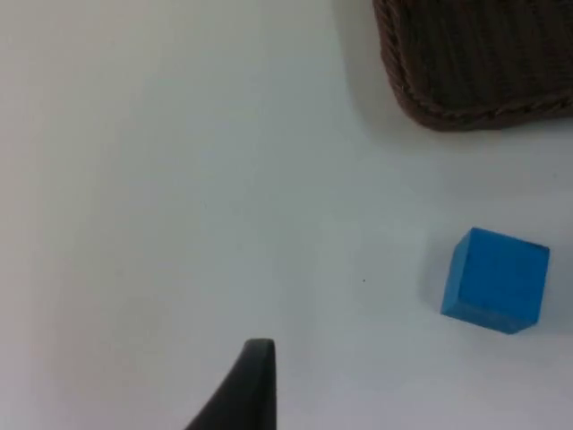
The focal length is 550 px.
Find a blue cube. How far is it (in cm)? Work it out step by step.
Position in the image: (498, 270)
Endpoints: (451, 269), (542, 294)
Span in the image = √((542 - 451)² + (294 - 269)²) = 94 px
Real span ≈ 5.9 cm
Distance from the camera = focal length · real span / span in the image = 550 · 5.9 / 94 = 34.5 cm
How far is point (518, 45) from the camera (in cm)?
43.6
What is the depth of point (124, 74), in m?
0.464
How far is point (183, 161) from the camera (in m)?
0.435
